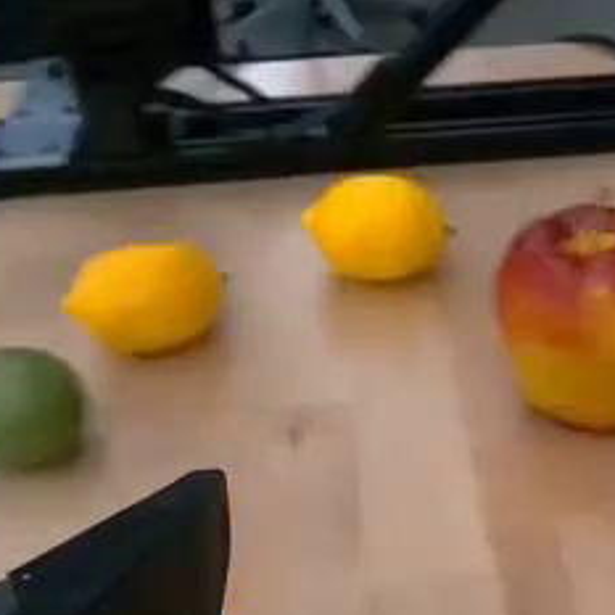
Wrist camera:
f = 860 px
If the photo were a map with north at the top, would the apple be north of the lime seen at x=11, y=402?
yes

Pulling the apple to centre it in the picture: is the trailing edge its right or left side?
right

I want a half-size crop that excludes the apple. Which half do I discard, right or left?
right

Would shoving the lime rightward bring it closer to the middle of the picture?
yes

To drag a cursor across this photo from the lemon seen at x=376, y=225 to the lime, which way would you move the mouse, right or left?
left

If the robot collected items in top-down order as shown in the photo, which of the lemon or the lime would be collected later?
the lime

